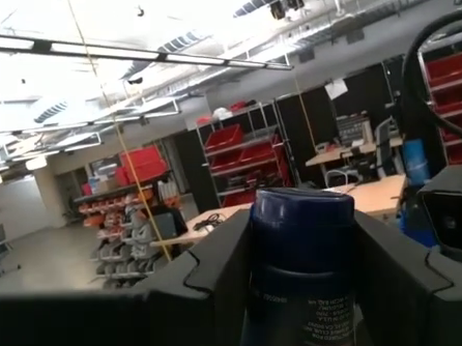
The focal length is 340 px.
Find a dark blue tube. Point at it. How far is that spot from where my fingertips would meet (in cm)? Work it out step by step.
Where the fingertips would meet: pixel (299, 227), depth ≈ 11.0 cm
Dark blue tube: pixel (299, 320), depth ≈ 8.9 cm
Ahead = object depth - fingertip depth = 8.9 - 11.0 = -2.1 cm
Right of the fingertips ≈ -0.2 cm
Down from the fingertips ≈ 2.1 cm
Total distance = √(ahead² + right² + down²) = √((-2.1)² + (-0.2)² + 2.1²) = 3.0 cm
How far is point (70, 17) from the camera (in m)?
3.04
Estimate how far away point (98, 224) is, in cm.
294.6
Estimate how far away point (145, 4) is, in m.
3.28
